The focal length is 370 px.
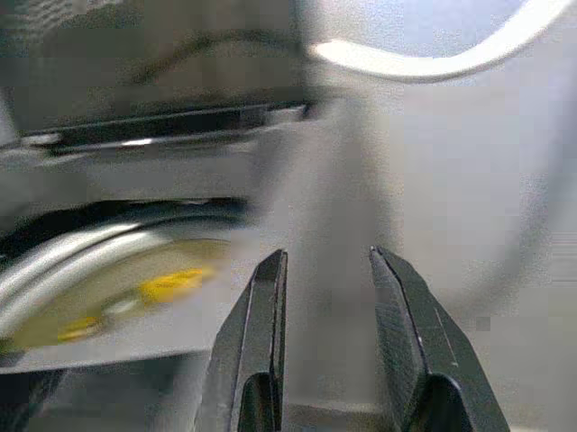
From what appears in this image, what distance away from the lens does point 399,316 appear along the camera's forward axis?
0.081 meters

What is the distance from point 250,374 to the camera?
67 mm

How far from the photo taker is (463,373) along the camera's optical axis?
0.067m

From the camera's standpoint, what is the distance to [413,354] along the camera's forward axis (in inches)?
2.78

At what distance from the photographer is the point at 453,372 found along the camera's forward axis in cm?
6.7

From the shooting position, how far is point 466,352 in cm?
7.2

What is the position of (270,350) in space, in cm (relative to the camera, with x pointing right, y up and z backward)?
(-0.3, -2.8, -7.2)

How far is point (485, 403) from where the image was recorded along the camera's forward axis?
0.207 feet

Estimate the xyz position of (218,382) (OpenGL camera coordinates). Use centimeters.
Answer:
(-1.3, -3.2, -6.8)

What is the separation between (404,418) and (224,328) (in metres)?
0.042

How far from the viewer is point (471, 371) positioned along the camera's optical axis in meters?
0.068

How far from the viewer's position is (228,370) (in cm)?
6.9

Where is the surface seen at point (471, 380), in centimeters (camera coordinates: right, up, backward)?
(3.3, -3.1, -6.6)
